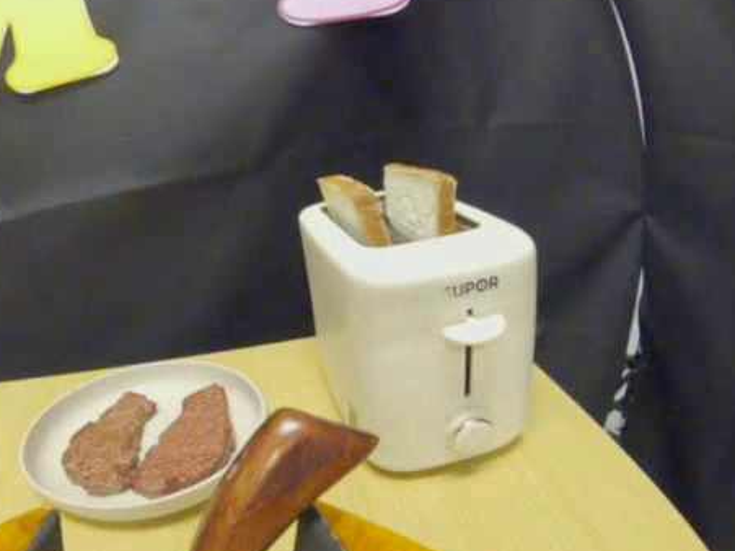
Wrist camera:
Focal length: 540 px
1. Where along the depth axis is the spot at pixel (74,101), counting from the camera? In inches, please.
It's about 20.4 in away.
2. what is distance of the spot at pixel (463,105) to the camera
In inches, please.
25.3 in.
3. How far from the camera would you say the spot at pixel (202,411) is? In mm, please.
It's about 397 mm away.
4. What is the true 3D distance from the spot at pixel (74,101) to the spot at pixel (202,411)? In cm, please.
Best guess: 44.3 cm.
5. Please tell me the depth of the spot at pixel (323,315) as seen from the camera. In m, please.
Estimated at 0.400 m.
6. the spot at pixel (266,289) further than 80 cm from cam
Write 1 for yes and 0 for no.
0
